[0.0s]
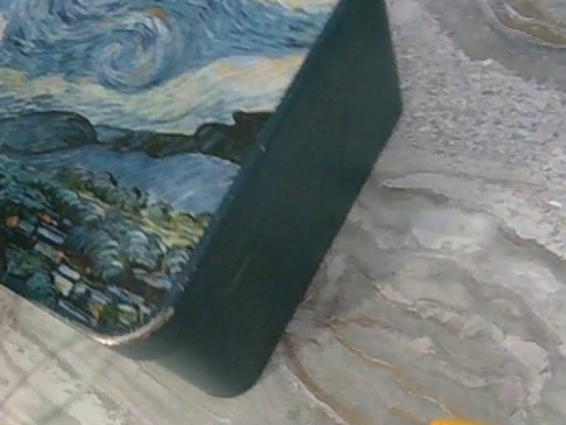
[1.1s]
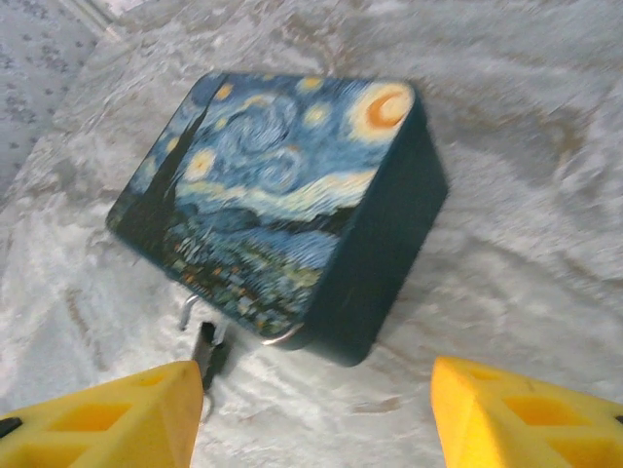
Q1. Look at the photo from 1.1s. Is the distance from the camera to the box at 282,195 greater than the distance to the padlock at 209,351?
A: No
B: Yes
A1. A

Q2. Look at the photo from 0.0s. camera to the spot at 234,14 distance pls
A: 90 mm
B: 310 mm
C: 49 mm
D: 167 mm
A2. D

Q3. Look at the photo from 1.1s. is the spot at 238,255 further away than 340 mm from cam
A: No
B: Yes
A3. A

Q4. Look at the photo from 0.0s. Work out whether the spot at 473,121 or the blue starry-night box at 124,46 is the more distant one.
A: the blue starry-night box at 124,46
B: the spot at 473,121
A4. B

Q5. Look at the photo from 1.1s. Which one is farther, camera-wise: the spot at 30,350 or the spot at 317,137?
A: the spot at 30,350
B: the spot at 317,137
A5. A

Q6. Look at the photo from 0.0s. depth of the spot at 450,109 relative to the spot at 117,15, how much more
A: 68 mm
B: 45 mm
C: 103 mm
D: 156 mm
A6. B

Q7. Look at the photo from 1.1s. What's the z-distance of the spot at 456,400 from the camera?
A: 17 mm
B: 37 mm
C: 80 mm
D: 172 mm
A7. C

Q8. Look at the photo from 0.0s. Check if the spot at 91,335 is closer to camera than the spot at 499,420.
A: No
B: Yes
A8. B

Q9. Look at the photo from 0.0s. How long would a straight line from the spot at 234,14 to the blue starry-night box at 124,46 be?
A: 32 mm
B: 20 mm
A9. A

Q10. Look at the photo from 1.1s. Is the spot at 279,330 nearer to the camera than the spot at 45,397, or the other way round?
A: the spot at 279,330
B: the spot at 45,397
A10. A

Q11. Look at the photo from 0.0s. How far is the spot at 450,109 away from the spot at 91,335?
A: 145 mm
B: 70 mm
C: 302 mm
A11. A

